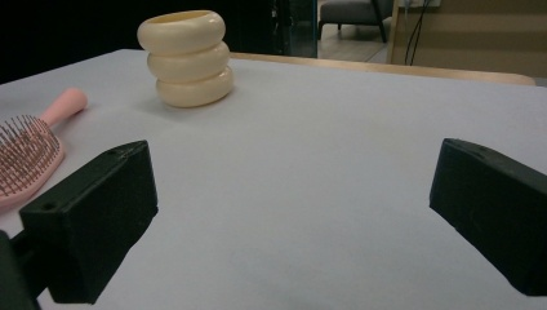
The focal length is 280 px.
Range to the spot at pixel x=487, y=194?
2.8 inches
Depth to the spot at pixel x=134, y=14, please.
48.9 inches
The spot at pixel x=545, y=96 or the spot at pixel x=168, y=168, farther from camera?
the spot at pixel x=545, y=96
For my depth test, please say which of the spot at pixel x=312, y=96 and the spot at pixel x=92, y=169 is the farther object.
the spot at pixel x=312, y=96
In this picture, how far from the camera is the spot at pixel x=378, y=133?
10.4 inches
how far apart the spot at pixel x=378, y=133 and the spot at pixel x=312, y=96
4.5 inches
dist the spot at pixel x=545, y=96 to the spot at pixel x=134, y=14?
56.2 inches
